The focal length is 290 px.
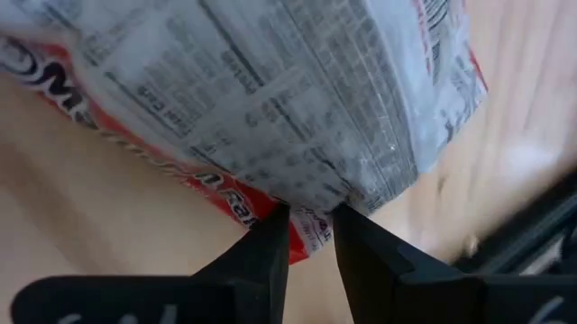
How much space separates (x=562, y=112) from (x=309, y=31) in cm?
24.7

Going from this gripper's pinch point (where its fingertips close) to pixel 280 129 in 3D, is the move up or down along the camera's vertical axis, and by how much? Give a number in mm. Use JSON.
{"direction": "up", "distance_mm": 28}

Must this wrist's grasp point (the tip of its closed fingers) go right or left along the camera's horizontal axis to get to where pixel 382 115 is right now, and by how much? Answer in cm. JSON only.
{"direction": "right", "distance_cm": 1.7}

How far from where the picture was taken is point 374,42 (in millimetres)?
71

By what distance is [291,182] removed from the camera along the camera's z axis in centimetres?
9.2

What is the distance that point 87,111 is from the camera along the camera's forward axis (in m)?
0.070

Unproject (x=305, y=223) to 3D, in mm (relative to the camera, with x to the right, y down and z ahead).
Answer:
(7, 21, 106)

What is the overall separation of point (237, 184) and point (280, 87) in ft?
0.118

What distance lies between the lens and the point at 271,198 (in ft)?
0.322

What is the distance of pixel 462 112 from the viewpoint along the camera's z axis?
0.360 feet

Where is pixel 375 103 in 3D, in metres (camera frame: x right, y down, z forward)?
(0.025, -0.017, 0.081)

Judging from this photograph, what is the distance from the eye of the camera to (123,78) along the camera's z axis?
6.4 cm

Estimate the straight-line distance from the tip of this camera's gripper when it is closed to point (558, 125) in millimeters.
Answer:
229

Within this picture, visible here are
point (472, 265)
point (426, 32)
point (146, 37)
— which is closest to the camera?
point (146, 37)

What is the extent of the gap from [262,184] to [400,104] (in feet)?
0.156

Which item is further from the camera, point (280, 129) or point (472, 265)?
point (472, 265)

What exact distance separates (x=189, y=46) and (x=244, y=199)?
5.1 centimetres

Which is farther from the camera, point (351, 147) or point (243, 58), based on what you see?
point (351, 147)

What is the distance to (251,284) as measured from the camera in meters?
0.041

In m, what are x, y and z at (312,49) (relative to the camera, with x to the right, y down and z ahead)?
(0.006, -0.027, 0.068)

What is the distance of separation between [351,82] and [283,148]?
0.025m

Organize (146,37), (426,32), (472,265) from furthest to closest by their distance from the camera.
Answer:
(472,265) → (426,32) → (146,37)

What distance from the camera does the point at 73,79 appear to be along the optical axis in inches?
2.60

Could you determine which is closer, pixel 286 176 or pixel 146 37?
pixel 146 37

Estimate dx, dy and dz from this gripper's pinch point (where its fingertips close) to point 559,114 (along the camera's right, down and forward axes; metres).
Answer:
(0.190, -0.055, 0.103)

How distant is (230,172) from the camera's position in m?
0.088
